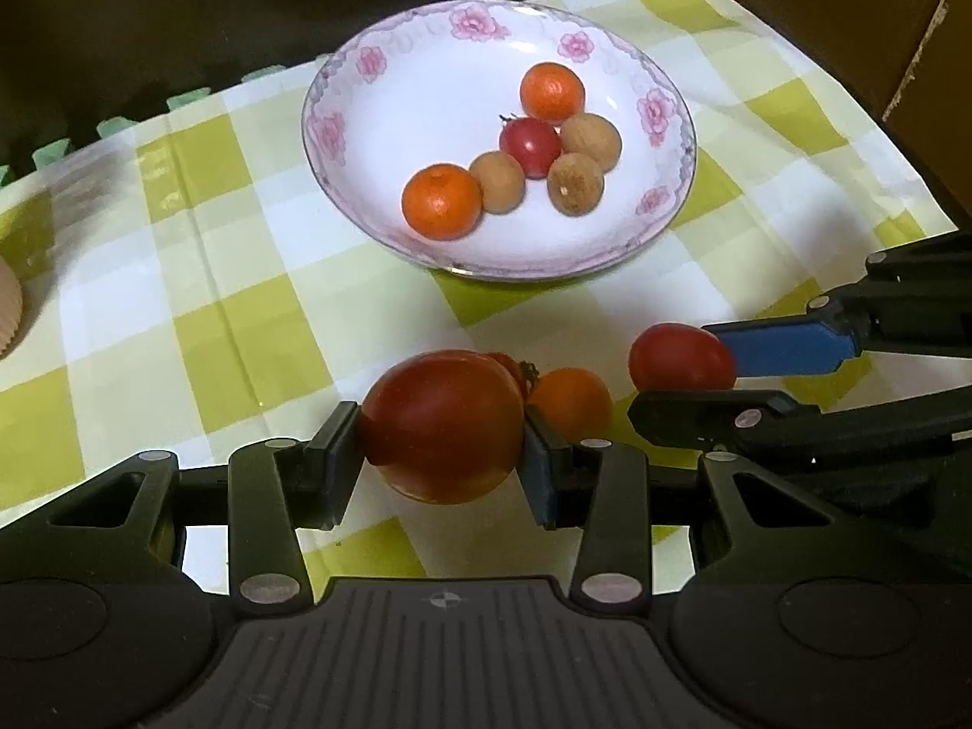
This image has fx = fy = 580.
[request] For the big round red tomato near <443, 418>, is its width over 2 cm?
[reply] yep
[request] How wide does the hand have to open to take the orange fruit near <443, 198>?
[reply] approximately 3.3 cm
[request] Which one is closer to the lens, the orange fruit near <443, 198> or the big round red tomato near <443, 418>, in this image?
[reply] the big round red tomato
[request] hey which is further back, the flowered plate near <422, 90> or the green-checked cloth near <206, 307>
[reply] the flowered plate
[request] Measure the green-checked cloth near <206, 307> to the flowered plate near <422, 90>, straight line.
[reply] approximately 15.5 cm
